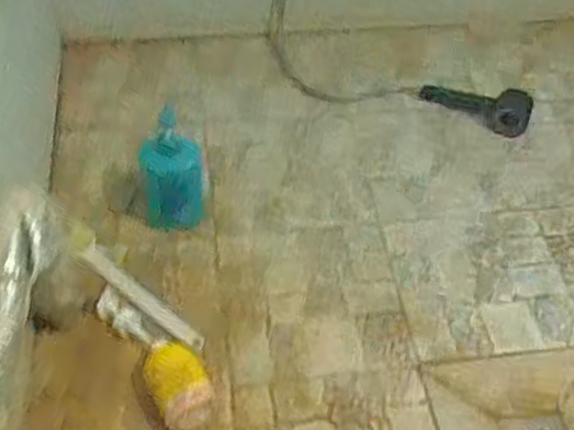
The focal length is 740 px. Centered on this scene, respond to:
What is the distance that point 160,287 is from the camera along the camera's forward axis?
1318 mm

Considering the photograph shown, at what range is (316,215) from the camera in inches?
56.33

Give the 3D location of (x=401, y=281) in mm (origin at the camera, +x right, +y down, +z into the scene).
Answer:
(203, 118, 1304)

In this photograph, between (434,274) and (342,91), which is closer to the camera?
(434,274)

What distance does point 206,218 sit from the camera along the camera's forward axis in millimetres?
1414

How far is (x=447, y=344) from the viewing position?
4.032 ft

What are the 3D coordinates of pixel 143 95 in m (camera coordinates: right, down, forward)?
(-0.348, -0.288, 1.801)

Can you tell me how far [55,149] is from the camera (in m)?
1.66

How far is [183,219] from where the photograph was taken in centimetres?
140.5

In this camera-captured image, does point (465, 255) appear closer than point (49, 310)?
No

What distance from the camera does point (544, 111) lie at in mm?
1613

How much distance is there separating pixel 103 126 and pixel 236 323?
613mm

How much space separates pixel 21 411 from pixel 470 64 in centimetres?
127.3

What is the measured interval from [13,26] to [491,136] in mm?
1116

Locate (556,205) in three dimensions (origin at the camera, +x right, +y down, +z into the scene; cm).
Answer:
(55.6, -1.9, 150.0)

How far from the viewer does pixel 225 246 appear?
1.39 meters

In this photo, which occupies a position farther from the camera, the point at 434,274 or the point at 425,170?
the point at 425,170

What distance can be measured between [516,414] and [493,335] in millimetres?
142

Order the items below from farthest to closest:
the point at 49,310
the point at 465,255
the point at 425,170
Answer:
the point at 425,170 → the point at 465,255 → the point at 49,310

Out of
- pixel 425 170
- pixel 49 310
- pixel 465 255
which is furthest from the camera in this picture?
pixel 425 170

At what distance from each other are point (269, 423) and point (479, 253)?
525 mm

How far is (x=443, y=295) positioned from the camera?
129.6 cm

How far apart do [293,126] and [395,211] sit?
1.385 feet
